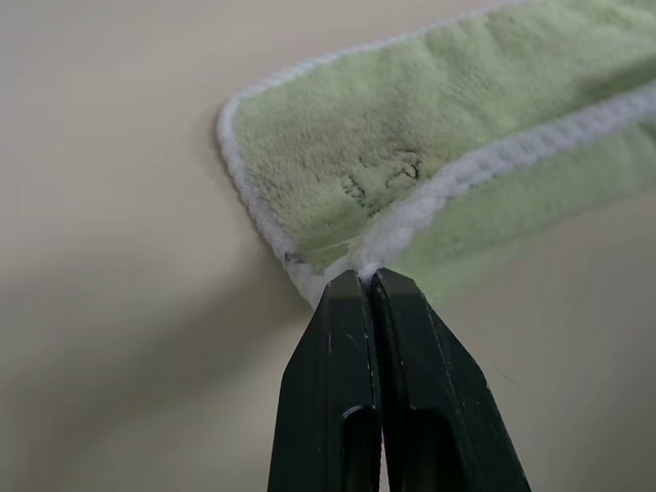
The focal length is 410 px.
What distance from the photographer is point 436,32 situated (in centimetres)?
20.1

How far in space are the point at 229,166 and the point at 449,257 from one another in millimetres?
99

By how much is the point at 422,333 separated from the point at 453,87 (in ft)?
0.47

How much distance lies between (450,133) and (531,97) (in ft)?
0.15

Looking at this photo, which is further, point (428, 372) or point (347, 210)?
point (347, 210)

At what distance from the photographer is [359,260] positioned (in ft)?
0.32

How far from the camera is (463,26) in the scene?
0.668 ft

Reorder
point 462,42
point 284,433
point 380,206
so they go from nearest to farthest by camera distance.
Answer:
point 284,433 < point 380,206 < point 462,42

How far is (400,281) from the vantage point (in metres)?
0.08

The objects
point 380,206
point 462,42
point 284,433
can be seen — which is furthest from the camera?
point 462,42

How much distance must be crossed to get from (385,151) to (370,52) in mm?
67

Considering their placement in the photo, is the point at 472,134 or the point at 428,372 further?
the point at 472,134

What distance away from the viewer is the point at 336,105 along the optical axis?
0.18 metres

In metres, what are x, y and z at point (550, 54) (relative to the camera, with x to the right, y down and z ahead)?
(0.106, -0.093, 0.191)

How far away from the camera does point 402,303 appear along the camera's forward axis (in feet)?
0.24

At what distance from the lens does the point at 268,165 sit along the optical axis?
0.17 metres

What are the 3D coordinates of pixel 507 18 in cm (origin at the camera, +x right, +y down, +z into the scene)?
(9.2, -11.8, 20.5)

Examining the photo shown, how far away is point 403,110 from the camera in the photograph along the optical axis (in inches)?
6.73

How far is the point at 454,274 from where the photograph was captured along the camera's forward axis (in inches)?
5.35

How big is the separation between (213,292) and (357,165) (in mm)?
73

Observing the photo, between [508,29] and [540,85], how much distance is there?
0.04 meters

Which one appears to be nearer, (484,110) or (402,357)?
(402,357)

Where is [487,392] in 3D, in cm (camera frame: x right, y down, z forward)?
(2.5, 2.2, 6.2)
